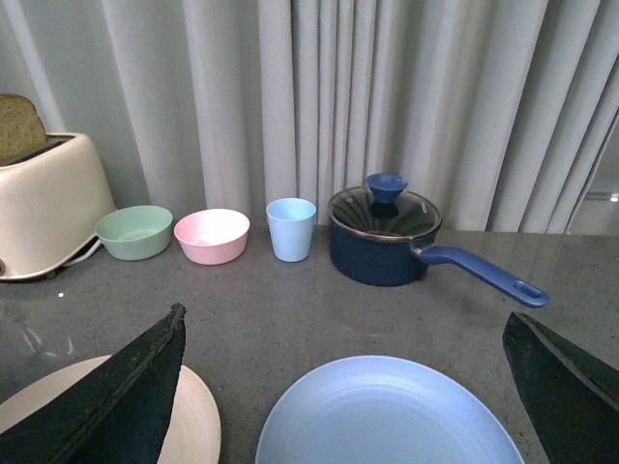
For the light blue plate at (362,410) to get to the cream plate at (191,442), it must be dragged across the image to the left.
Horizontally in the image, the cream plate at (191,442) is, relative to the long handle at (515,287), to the left.
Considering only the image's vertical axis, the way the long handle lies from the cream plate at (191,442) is up.
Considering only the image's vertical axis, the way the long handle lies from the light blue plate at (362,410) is up.
